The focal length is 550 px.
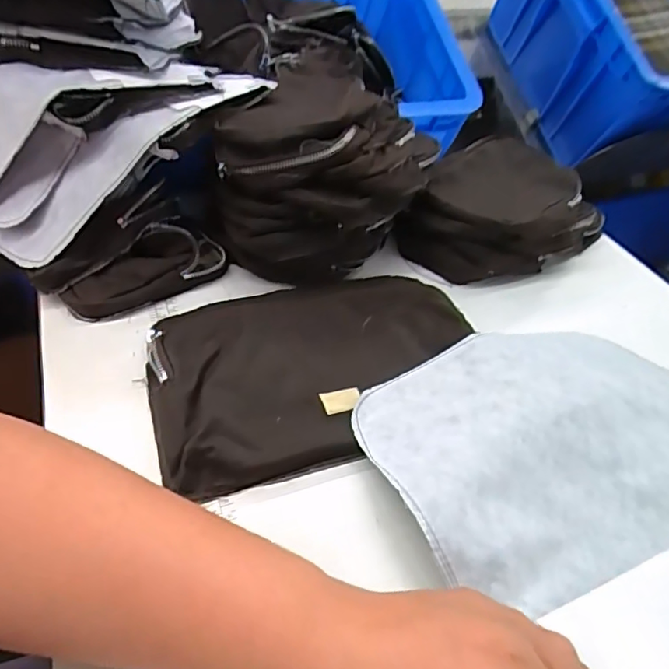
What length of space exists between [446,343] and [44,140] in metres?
0.34

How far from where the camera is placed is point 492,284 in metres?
0.50

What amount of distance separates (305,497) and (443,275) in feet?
0.86

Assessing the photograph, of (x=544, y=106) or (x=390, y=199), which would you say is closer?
(x=390, y=199)

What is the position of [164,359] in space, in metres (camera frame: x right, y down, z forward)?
(-0.118, 0.018, 0.384)

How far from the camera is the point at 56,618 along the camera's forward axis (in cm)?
23.0

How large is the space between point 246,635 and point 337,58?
63.0 cm

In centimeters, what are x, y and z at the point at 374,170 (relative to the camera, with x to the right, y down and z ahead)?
(3.2, -13.1, 44.3)

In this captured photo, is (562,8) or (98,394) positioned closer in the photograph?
(98,394)

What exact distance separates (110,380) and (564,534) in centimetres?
32.5

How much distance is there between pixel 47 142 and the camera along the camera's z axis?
42.3 cm

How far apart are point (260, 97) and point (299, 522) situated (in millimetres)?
357

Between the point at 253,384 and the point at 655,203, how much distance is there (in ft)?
2.82

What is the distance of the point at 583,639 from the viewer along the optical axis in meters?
0.28

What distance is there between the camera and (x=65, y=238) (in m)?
0.43

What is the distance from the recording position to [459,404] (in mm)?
361

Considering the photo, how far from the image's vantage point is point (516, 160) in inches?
21.79

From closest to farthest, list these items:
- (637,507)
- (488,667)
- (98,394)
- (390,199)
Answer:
1. (488,667)
2. (637,507)
3. (98,394)
4. (390,199)

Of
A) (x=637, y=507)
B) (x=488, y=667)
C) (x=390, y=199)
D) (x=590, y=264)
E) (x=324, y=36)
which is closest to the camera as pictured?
(x=488, y=667)

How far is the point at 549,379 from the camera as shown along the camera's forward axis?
0.37 m

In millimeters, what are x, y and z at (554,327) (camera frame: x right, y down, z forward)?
(186, -6, 466)

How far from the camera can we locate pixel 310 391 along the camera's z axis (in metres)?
0.38

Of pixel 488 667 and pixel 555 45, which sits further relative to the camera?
pixel 555 45
